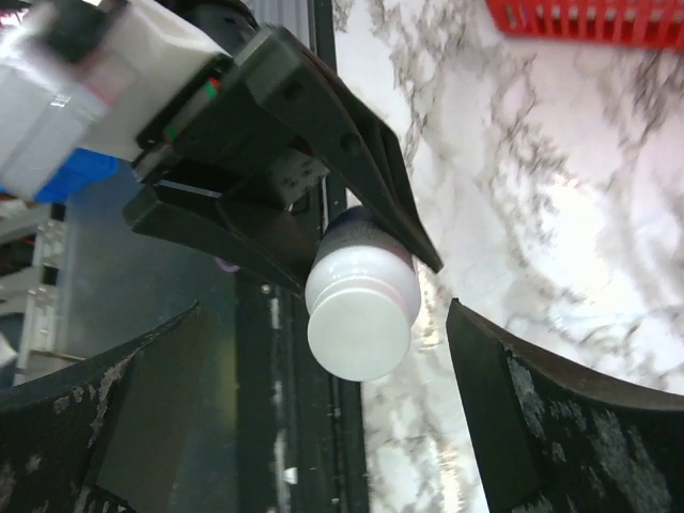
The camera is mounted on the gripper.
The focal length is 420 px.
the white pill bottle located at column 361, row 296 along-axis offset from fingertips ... 0.7 centimetres
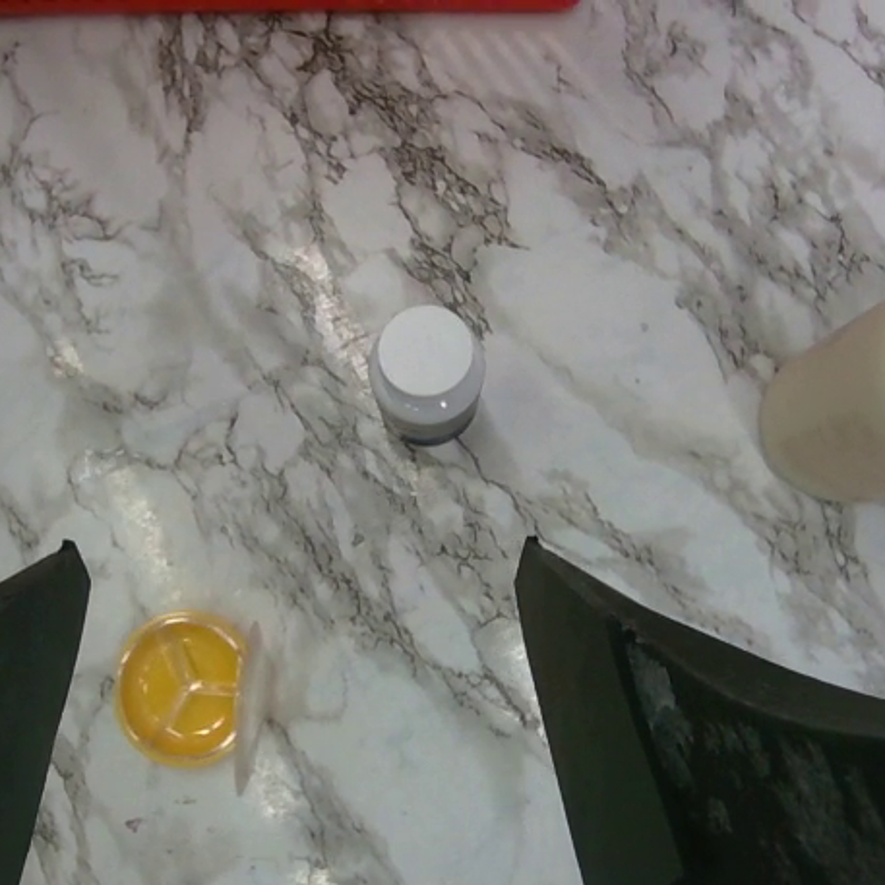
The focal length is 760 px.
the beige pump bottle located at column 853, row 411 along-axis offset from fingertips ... 11.7 centimetres
